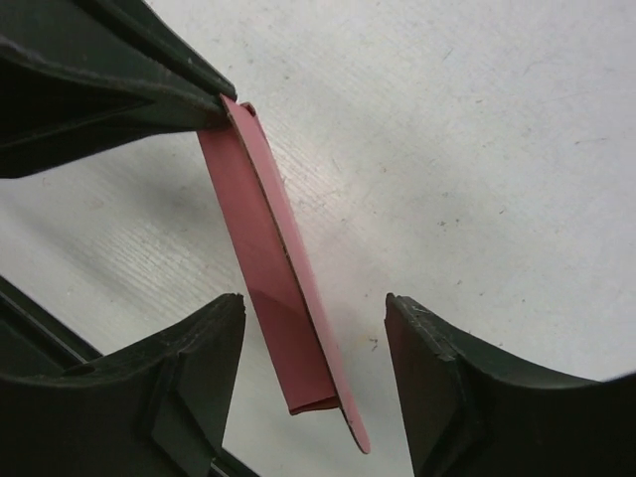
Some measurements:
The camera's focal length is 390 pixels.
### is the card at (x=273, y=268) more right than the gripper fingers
no

